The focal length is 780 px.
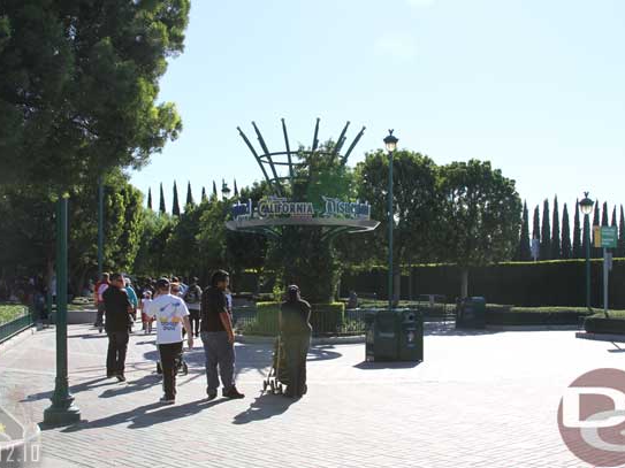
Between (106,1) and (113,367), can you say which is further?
(113,367)

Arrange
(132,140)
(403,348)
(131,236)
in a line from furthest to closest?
1. (131,236)
2. (403,348)
3. (132,140)

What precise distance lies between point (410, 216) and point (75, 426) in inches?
1046

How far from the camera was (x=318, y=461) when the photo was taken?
271 inches

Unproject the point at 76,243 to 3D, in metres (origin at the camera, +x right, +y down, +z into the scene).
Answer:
(-10.59, 0.41, 34.92)

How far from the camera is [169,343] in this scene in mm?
10582

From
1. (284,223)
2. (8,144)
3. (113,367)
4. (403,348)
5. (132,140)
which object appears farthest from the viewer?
(284,223)

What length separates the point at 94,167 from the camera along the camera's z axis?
9221mm

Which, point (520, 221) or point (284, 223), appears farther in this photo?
point (520, 221)

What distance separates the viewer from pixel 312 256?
20829 millimetres

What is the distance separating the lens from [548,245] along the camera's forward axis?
76.1 metres

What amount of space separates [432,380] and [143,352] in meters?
7.27

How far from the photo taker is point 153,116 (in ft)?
30.2

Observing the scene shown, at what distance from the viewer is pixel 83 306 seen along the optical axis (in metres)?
30.9

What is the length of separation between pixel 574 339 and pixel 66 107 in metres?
17.0

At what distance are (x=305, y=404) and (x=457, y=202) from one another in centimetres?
2673

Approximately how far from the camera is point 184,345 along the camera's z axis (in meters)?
18.9

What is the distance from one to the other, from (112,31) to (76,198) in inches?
1056

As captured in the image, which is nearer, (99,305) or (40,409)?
(40,409)

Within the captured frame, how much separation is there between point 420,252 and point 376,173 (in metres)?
4.03

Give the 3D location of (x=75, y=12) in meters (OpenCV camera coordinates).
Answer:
(-2.53, -2.37, 8.30)

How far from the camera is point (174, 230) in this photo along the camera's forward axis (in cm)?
5519

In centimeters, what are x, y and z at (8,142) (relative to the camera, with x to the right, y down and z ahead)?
(-295, -89, 757)
